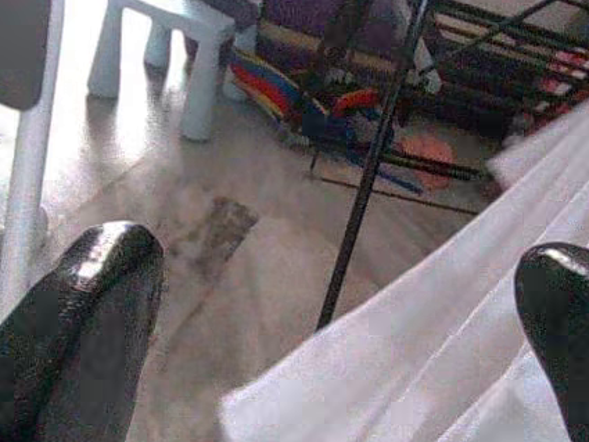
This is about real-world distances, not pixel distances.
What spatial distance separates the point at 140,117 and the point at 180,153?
14.4 centimetres

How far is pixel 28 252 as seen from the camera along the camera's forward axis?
0.398 m

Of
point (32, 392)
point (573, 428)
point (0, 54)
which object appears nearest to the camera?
point (32, 392)

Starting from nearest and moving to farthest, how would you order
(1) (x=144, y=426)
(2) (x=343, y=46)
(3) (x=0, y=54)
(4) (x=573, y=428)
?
(4) (x=573, y=428) → (3) (x=0, y=54) → (1) (x=144, y=426) → (2) (x=343, y=46)

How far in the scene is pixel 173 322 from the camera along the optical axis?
2.979ft

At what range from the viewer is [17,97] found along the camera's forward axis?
36.5 cm

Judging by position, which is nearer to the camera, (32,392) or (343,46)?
(32,392)

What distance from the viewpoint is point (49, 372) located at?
0.061 meters

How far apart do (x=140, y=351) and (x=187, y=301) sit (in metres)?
0.869

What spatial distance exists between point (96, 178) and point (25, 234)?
734 millimetres

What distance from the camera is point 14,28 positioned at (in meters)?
0.351

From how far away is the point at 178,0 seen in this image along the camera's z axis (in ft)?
3.755

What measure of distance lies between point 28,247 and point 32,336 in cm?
36.8

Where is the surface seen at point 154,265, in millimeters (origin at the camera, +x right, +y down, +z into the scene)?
(-23, 7, 94)

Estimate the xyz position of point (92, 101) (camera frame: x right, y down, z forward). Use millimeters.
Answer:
(-448, -264, 1253)

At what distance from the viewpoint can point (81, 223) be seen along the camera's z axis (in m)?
1.005

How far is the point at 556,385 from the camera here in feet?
0.297

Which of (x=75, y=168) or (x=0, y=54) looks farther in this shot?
(x=75, y=168)

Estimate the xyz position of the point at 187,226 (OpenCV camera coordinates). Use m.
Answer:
(-0.200, 0.011, 1.059)

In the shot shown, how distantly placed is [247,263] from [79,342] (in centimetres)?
96.9

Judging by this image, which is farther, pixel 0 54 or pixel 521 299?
pixel 0 54

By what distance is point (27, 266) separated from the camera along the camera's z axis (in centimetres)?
40.1

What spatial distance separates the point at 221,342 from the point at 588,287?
0.857 metres
